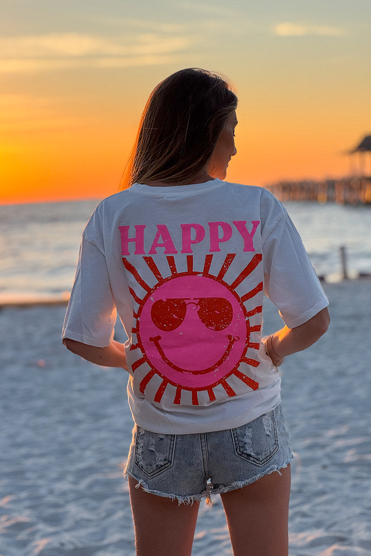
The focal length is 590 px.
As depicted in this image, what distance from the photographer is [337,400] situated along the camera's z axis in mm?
5270

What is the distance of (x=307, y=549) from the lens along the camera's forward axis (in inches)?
114

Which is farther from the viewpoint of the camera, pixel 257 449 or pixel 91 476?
pixel 91 476

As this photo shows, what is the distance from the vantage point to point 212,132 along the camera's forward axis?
1445 mm

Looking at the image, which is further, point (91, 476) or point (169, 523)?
point (91, 476)

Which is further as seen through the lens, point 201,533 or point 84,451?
point 84,451

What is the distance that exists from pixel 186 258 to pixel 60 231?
44.9 metres

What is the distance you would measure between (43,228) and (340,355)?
151 ft

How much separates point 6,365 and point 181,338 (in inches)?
242

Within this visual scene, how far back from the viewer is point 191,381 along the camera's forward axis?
4.73 ft

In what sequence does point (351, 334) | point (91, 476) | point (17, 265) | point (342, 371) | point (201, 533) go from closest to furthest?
point (201, 533) → point (91, 476) → point (342, 371) → point (351, 334) → point (17, 265)

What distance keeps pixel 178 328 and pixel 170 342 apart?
0.04m

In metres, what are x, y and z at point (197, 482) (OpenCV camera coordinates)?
(0.03, 0.50, 1.45)

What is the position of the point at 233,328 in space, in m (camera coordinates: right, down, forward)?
(0.12, 0.12, 1.44)

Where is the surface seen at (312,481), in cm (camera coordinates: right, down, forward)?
(80, 128, 370)

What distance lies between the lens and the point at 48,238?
38062mm

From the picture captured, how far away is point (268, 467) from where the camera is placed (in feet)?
4.66

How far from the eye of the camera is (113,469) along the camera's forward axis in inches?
159

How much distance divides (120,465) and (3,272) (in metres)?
18.2

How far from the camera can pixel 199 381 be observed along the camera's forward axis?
4.72ft

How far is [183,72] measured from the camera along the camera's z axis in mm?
1442

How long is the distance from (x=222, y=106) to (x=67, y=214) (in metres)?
75.0

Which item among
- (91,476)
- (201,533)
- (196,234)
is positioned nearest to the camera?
(196,234)
